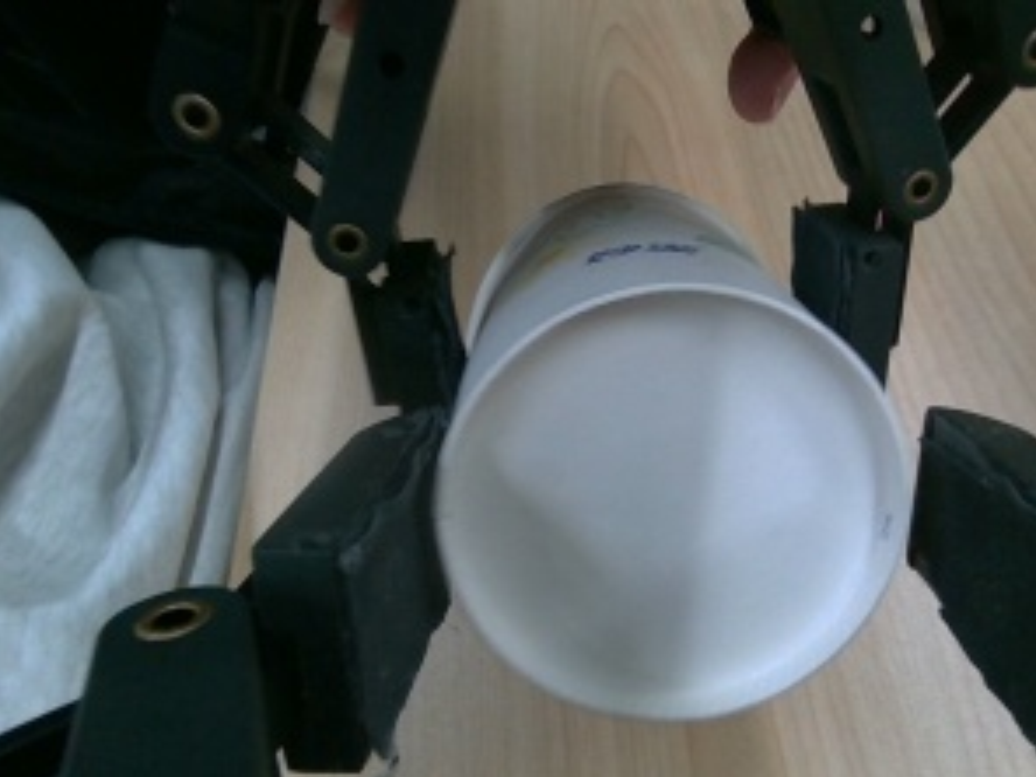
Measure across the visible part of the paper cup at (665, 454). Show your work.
True size: about 4.7 cm
Edge pixels: (483, 632), (809, 315)
Size in pixels = sqrt((809 - 483)^2 + (632 - 315)^2) = 455 px
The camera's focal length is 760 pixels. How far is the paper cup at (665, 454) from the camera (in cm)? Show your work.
Depth = focal length * true size / size in pixels = 760 * 4.7 / 455 = 7.9 cm
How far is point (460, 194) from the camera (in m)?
0.272
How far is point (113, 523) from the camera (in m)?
0.204
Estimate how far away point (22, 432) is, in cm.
20.2
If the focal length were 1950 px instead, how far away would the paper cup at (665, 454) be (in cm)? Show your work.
Depth = focal length * true size / size in pixels = 1950 * 4.7 / 455 = 20.1 cm
